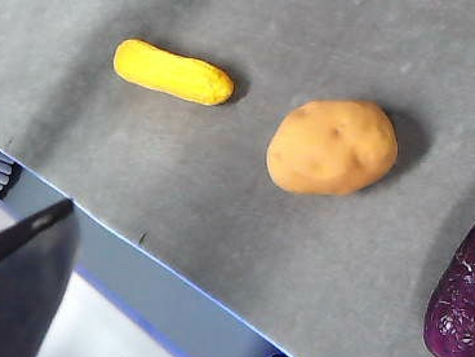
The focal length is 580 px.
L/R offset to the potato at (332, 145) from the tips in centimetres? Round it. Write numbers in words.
three centimetres right

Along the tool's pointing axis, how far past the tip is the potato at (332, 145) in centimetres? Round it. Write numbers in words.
twenty-two centimetres

